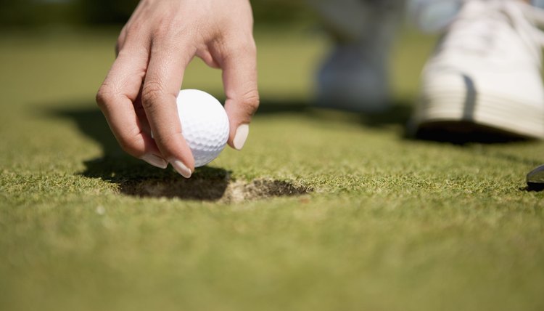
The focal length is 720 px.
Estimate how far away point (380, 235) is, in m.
0.314
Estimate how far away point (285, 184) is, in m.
0.409
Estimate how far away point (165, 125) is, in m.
0.358
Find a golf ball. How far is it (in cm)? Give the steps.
Location: (202, 124)
Endpoints: (193, 89), (212, 160)
Size in pixels = √((212 − 193)² + (160 − 89)²) = 73 px
Real size ≈ 4.0 cm
Depth = focal length × real size ÷ size in pixels = 720 × 4.0 ÷ 73 = 39.5 cm
